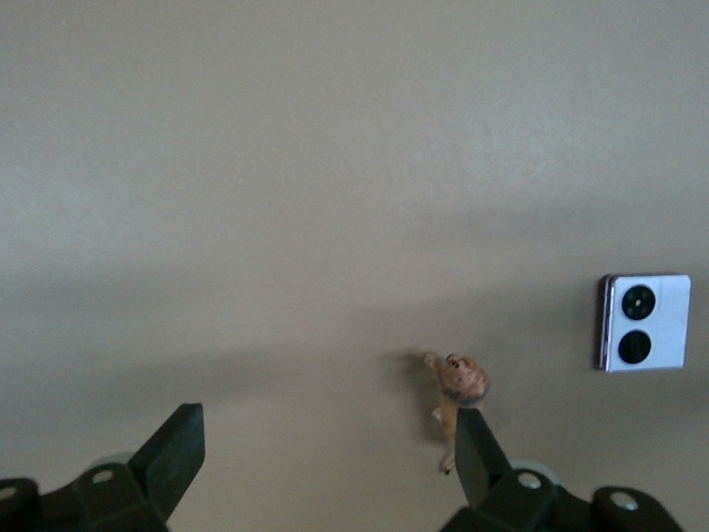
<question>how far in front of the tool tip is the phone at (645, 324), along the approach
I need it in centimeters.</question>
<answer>20.1 centimeters</answer>
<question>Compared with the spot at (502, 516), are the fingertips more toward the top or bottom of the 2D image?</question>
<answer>top</answer>
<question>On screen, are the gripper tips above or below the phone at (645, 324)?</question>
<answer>below</answer>
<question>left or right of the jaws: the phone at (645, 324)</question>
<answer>right</answer>
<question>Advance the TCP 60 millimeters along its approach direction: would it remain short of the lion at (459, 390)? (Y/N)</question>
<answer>Y</answer>
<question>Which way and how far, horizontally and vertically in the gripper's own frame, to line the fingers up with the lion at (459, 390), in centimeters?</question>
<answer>8.1 centimeters right, 3.4 centimeters down</answer>
